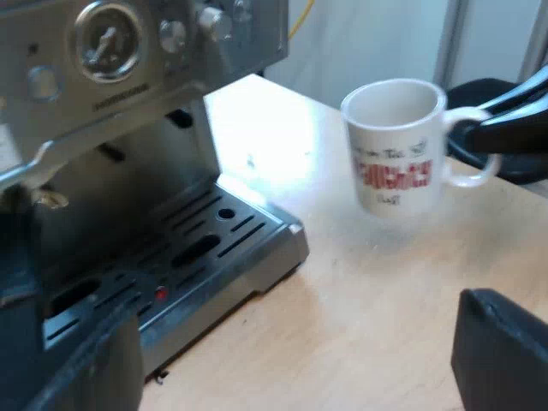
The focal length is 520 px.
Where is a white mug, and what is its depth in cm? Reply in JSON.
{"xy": [396, 145], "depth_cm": 39.8}
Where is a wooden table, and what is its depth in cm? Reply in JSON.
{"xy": [360, 308], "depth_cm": 50.9}
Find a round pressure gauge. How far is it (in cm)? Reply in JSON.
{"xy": [107, 38], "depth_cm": 28.4}
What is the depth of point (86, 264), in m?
0.467
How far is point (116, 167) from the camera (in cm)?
46.1
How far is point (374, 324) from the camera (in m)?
0.494
